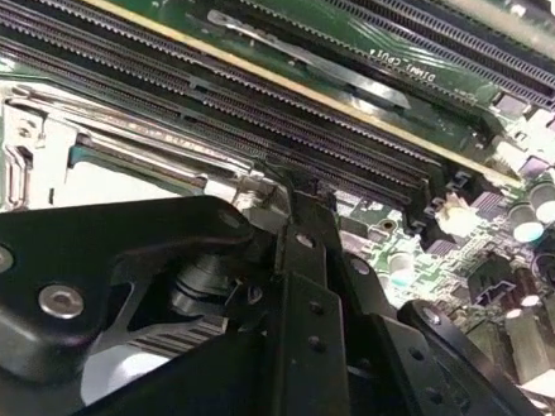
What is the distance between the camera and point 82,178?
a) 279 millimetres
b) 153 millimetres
b
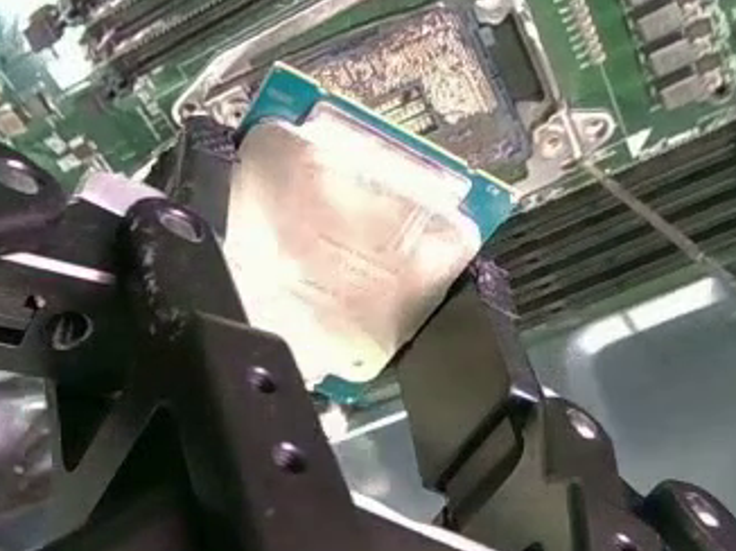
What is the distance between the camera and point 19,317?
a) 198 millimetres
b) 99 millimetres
b
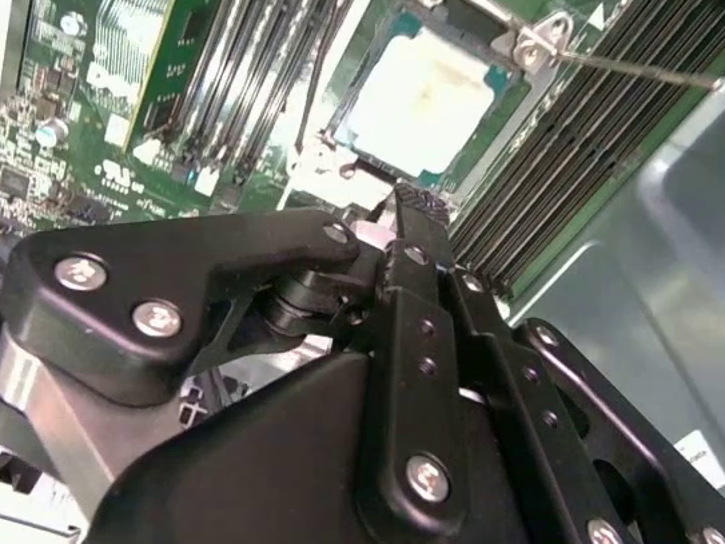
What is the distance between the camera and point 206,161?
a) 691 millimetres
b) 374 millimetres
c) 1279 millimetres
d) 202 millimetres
d
